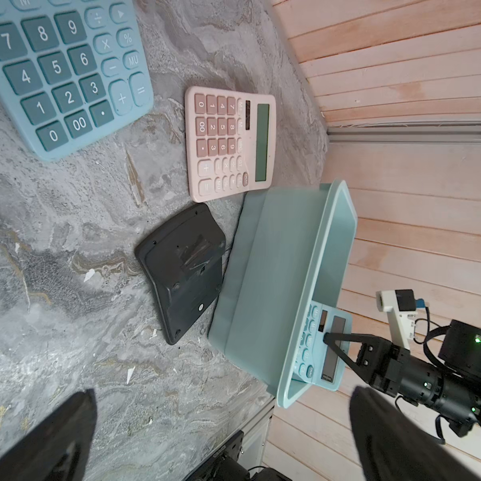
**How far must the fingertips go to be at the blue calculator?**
I'd put it at 211 millimeters.

